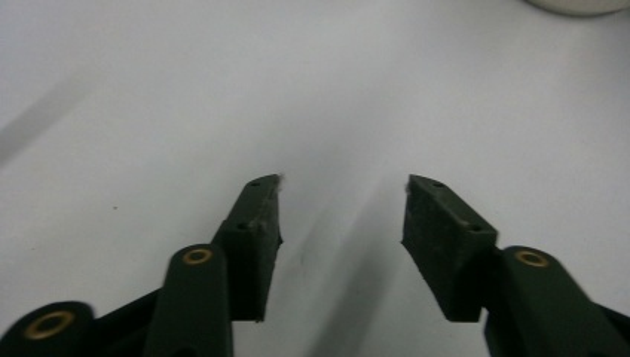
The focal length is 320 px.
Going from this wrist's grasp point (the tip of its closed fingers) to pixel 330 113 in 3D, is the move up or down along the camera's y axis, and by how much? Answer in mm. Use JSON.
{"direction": "up", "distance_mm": 37}

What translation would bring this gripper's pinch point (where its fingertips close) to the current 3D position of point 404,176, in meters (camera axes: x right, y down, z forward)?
(0.028, -0.008, 0.023)

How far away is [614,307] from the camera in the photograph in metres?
0.117

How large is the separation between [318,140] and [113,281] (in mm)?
98

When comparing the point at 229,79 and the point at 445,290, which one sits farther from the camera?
the point at 229,79

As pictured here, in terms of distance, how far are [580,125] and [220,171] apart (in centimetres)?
16.2

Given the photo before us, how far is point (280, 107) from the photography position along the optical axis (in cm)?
14.8

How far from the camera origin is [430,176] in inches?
5.37

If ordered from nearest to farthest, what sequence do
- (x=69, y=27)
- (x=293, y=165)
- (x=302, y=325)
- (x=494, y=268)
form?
1. (x=494, y=268)
2. (x=302, y=325)
3. (x=293, y=165)
4. (x=69, y=27)

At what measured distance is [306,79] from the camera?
0.504 ft

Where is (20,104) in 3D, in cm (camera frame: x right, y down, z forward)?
(-13.7, -3.4, 14.8)

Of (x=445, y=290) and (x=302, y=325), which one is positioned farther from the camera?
(x=302, y=325)

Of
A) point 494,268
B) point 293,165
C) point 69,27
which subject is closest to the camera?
point 494,268

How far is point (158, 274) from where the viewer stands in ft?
0.397

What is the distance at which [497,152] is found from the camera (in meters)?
0.141

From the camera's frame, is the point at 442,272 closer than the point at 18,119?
Yes

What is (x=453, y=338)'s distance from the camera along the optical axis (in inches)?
4.49

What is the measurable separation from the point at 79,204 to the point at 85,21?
10.2 cm

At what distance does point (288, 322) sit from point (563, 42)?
18.8cm

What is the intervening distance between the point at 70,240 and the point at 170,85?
0.257 ft

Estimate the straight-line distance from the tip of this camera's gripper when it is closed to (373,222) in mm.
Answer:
23

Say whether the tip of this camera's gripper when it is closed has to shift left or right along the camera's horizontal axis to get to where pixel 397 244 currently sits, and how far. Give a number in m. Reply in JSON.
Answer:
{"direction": "right", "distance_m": 0.023}

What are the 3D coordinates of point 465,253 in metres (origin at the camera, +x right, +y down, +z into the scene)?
(0.032, 0.016, 0.069)

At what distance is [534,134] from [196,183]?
0.150 metres

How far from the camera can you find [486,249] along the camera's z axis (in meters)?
0.068

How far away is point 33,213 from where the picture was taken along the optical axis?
130 millimetres

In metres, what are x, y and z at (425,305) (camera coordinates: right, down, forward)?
(0.041, 0.047, 0.118)
